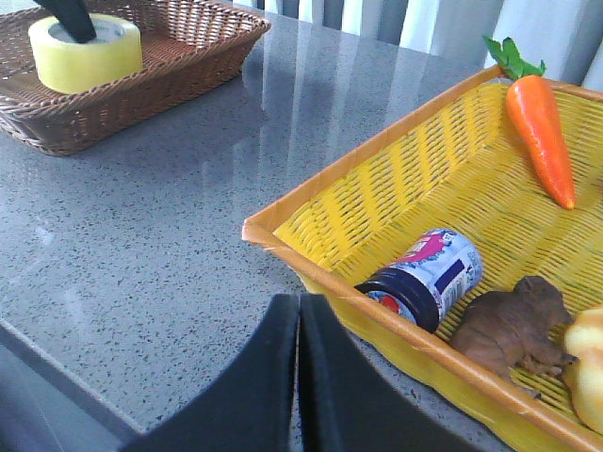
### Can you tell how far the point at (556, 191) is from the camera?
421 mm

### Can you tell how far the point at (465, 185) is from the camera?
436 mm

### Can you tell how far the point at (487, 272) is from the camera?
351 mm

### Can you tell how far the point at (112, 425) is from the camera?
264 mm

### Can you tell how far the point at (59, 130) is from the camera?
422 mm

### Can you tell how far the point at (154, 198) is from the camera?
410 mm

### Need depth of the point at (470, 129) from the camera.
465 mm

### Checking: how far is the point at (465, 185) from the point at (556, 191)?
77 mm

